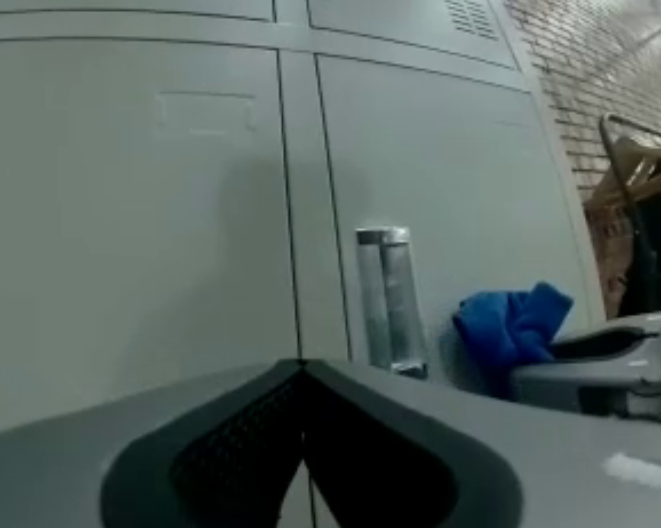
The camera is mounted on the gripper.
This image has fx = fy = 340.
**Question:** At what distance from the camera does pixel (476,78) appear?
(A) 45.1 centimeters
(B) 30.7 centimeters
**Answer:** (B)

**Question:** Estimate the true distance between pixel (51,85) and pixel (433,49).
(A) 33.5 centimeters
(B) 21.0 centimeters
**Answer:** (A)

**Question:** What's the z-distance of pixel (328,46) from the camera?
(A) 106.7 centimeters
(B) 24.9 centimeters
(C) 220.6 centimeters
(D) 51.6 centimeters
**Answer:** (B)

